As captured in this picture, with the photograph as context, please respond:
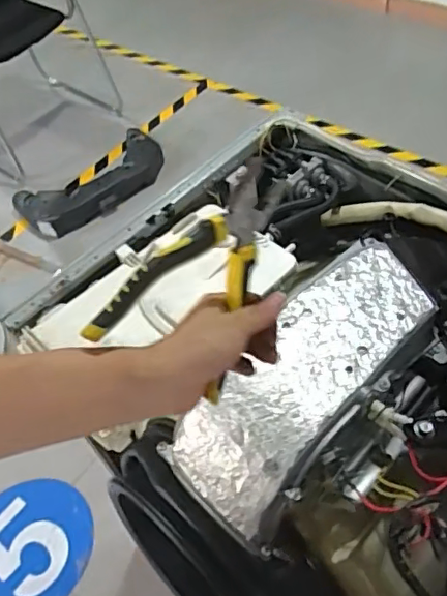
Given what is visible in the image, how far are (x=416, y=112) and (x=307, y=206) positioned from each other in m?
1.396

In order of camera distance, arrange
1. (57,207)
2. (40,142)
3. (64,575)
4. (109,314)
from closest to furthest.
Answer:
(109,314) < (64,575) < (57,207) < (40,142)

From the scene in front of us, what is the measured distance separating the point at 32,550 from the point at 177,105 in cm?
135.3

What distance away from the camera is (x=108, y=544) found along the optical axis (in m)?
1.267

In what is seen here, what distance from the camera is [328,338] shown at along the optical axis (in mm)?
584

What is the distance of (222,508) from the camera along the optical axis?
56.9 centimetres

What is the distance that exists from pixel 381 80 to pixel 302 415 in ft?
5.493

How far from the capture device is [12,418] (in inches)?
15.14

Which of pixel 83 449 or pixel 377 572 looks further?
pixel 83 449

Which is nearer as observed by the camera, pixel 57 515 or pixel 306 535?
pixel 306 535

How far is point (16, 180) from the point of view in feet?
5.914

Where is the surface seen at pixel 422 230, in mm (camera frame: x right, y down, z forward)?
(248, -84, 698)

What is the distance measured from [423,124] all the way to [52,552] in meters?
1.662

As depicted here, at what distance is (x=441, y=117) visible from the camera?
1.876 metres

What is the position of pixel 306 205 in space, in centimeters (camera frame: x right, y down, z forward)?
(10.7, -11.9, 73.0)

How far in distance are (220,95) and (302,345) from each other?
4.944 feet

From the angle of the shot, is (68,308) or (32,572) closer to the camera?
(68,308)

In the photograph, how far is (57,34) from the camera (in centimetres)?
203.3

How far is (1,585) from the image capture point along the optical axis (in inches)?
49.51

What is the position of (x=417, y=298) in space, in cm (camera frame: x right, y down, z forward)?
(20.7, 0.0, 60.4)

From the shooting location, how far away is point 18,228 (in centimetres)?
173.2

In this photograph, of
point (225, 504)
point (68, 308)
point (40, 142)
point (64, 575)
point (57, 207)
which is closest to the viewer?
point (225, 504)

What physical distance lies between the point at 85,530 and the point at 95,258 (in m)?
0.824
